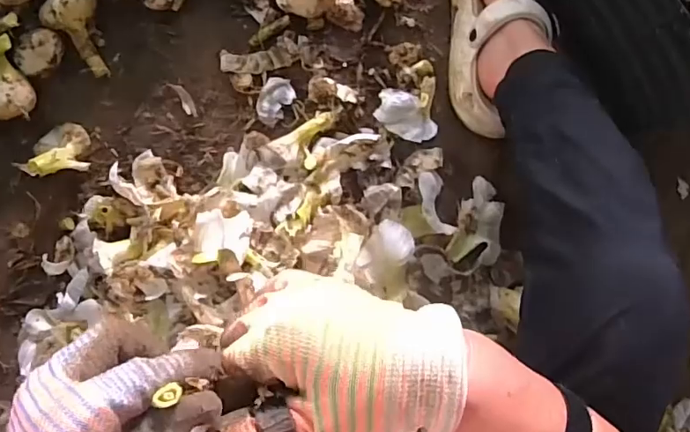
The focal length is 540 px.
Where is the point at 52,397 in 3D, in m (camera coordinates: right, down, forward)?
(-0.112, 0.072, 0.182)

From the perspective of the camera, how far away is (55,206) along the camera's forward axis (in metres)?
0.547

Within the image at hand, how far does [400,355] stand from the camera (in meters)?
0.225

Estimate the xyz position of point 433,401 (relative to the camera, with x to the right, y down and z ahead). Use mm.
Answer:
(41, 77, 223)

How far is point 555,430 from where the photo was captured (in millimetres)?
237

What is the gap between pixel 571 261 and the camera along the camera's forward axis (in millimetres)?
372

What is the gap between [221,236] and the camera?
1.574 feet

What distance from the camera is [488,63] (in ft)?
1.891

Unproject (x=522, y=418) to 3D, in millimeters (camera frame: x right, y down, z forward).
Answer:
(88, 88, 232)

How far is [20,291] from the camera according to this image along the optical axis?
1.718 feet

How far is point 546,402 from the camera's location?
24.4 centimetres

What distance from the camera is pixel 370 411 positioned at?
8.71 inches
